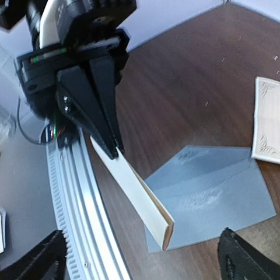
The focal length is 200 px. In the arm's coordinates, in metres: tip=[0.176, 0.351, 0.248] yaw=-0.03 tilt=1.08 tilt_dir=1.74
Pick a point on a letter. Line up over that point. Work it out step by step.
Letter: at (137, 192)
Going straight down, the gripper lands at: (196, 253)
Error right in the picture ≈ -0.018 m
Error up in the picture ≈ 0.044 m
Picture right, in the arm's axes = (cos(yaw), sin(yaw)) = (cos(-0.03), sin(-0.03)) = (1.000, -0.030)
Picture up, in the arm's axes = (-sin(yaw), cos(yaw)) = (0.030, 1.000)
Move = error right * picture right + error up * picture up = -0.018 * (1.000, -0.030) + 0.044 * (0.030, 1.000) = (-0.017, 0.045) m
New position = tip + move = (0.176, 0.351) + (-0.017, 0.045) = (0.159, 0.396) m
Length of the move = sqrt((-0.017)^2 + 0.045^2) = 0.048 m
Lined up before the move (within 0.02 m)? 0.048 >= 0.02, so no
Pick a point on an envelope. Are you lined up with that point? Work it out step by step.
Envelope: at (216, 195)
Going straight down, the gripper lands at: (196, 253)
Error right in the picture ≈ 0.043 m
Error up in the picture ≈ 0.091 m
Picture right, in the arm's axes = (cos(yaw), sin(yaw)) = (cos(-0.03), sin(-0.03)) = (1.000, -0.030)
Picture up, in the arm's axes = (-sin(yaw), cos(yaw)) = (0.030, 1.000)
Move = error right * picture right + error up * picture up = 0.043 * (1.000, -0.030) + 0.091 * (0.030, 1.000) = (0.046, 0.090) m
New position = tip + move = (0.176, 0.351) + (0.046, 0.090) = (0.222, 0.441) m
Length of the move = sqrt(0.046^2 + 0.090^2) = 0.101 m
Lined up (within 0.02 m)? 0.101 >= 0.02, so no
